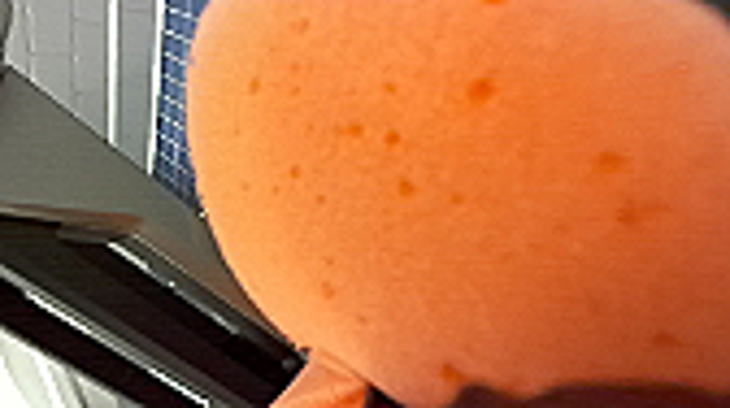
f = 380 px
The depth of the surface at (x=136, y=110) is ninety-five centimetres.
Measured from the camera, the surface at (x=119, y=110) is ninety-two centimetres away.
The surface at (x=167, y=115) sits ninety-five centimetres from the camera.
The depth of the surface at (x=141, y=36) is eighty-eight centimetres.
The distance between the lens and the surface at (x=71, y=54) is eighty centimetres.
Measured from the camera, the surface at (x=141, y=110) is ninety-six centimetres away.
